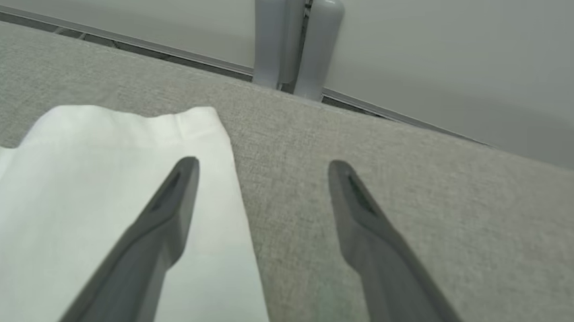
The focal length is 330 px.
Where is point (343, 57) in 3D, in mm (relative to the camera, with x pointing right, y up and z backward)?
(75, 139, -441)

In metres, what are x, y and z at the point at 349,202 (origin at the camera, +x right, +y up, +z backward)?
(0.016, -0.011, -0.089)

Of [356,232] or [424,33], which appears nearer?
[356,232]

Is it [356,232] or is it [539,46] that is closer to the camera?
[356,232]

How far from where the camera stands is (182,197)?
0.084 meters

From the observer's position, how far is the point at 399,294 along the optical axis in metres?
0.069

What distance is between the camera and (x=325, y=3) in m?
0.376

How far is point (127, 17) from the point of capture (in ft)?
1.487

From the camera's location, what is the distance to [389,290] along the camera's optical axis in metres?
0.070

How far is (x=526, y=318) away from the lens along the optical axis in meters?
0.140

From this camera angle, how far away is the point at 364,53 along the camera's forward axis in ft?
1.402

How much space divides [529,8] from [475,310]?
32.7cm

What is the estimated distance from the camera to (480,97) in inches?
17.24

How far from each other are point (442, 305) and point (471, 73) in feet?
1.375

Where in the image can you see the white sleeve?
(60, 193)

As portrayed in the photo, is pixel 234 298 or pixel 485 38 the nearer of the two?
pixel 234 298

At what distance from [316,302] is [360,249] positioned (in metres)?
0.060

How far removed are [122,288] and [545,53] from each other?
17.94 inches
